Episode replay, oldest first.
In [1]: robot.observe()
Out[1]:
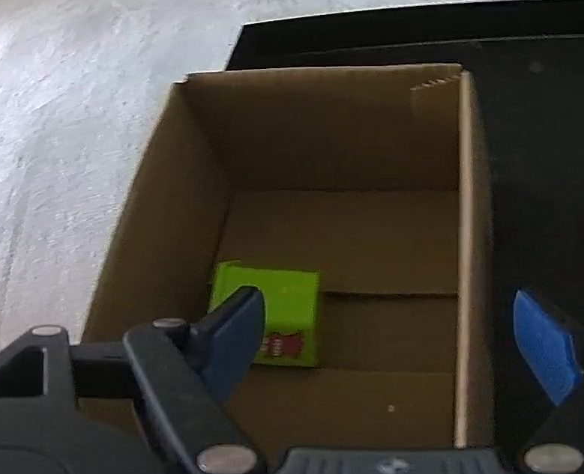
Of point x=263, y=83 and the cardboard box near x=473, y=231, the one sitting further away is point x=263, y=83.
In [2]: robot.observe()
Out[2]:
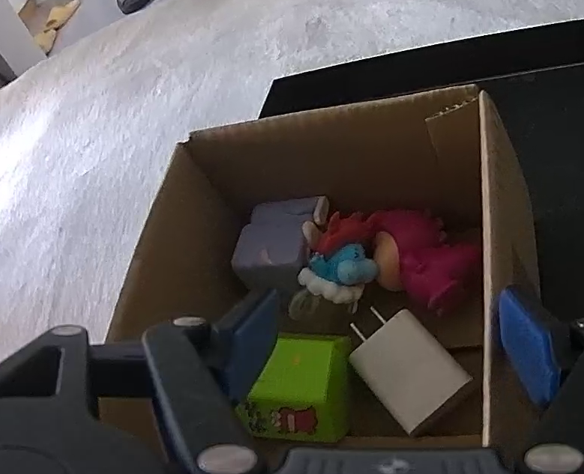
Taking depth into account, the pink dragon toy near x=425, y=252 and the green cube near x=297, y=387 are 83 millimetres apart.
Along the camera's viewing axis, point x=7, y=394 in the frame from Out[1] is 85 millimetres out.
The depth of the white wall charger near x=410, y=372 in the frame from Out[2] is 229 millimetres.
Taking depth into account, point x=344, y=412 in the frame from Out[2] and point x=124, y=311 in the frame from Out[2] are 103 millimetres apart.
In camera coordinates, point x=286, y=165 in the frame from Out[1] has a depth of 320 millimetres.
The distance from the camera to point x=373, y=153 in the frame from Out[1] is 296 millimetres.
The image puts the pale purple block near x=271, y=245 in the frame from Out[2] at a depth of 270 millimetres.
